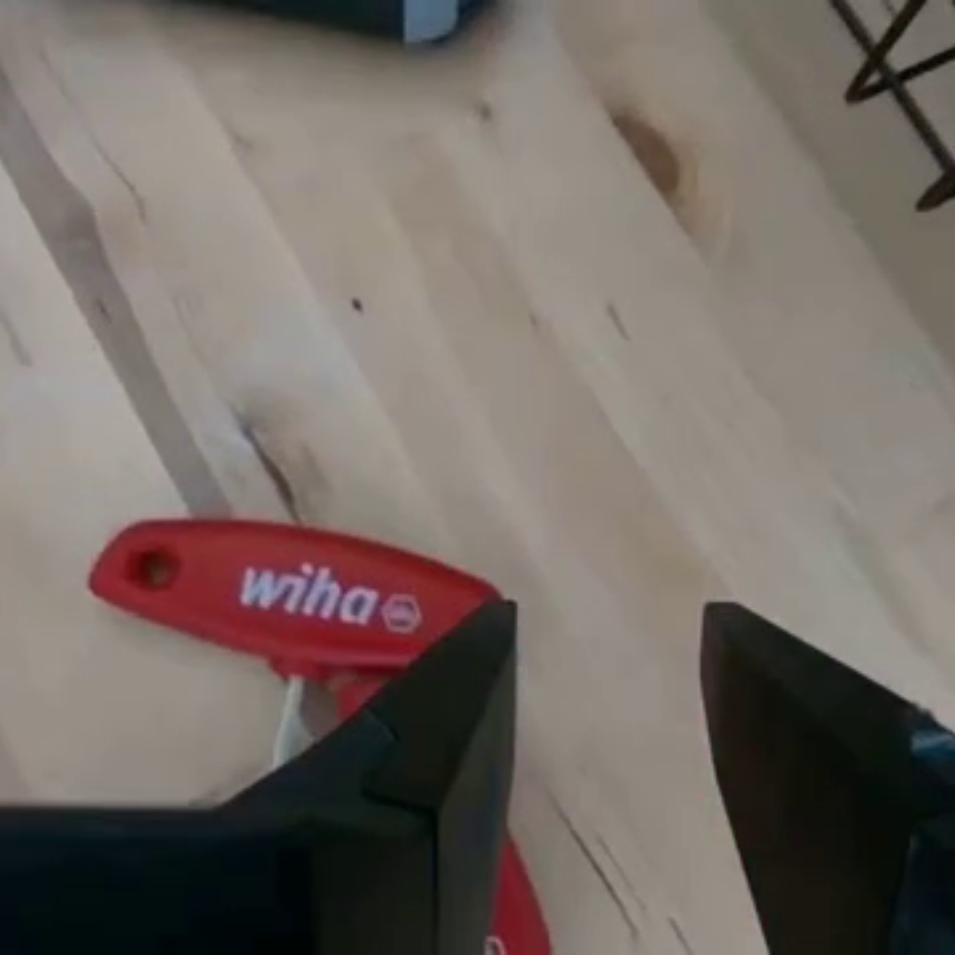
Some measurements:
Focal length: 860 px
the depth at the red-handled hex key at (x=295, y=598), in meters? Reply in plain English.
I'd say 0.16 meters.
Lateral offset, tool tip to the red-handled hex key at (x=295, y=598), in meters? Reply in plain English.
Roughly 0.05 meters to the left for the red-handled hex key at (x=295, y=598).
